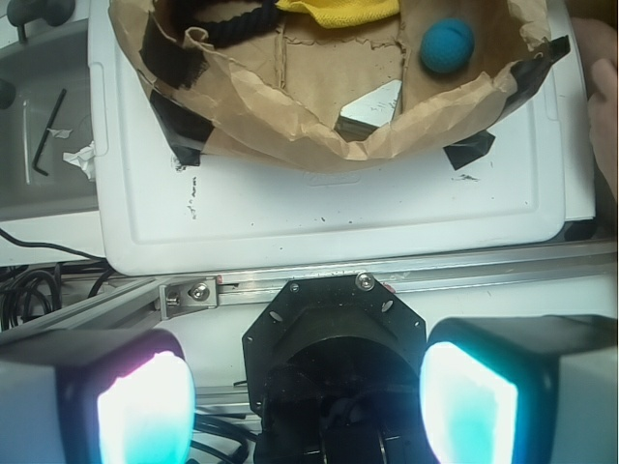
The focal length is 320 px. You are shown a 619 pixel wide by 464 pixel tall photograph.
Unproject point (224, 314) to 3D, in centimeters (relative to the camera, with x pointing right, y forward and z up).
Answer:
(-7.4, 33.8, -8.3)

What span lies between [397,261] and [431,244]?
3.7 centimetres

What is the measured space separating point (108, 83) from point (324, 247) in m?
0.281

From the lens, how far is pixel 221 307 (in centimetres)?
33.9

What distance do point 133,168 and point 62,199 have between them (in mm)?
102

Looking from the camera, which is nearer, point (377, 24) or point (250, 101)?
point (250, 101)

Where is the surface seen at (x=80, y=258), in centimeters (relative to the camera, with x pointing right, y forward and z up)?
(-24.2, 35.1, -2.5)

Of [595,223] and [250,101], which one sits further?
[595,223]

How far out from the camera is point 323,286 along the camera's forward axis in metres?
0.314

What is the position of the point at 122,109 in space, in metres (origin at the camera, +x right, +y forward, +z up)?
(-0.178, 0.321, 0.131)

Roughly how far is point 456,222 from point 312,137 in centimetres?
20.6

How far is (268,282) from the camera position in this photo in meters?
0.327

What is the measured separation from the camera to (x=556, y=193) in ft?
0.965

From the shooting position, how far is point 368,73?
0.950 ft

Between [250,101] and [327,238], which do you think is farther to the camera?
[327,238]

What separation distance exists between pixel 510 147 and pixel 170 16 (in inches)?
13.48

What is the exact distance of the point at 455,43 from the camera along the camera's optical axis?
24.6cm

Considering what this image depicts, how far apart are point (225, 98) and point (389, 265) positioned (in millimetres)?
219

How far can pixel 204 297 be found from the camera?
33.3 cm

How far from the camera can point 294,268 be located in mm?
321

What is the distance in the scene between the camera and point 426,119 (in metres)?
0.162
